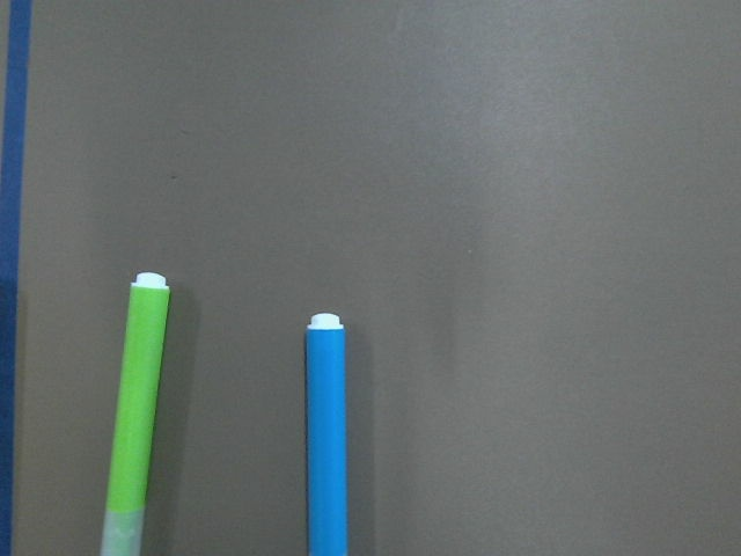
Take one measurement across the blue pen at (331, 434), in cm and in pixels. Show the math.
Real span: about 1.4 cm
Edge pixels: (308, 435), (345, 434)
Span in pixels = sqrt((345 - 308)^2 + (435 - 434)^2) = 37 px
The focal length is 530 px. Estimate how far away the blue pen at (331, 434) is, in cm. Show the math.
Depth = focal length * real span / span in pixels = 530 * 1.4 / 37 = 20.1 cm
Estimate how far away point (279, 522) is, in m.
0.208
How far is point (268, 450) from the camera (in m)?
0.210
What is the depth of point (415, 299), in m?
0.213
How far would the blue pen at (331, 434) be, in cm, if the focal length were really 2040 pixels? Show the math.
Depth = focal length * real span / span in pixels = 2040 * 1.4 / 37 = 77.2 cm
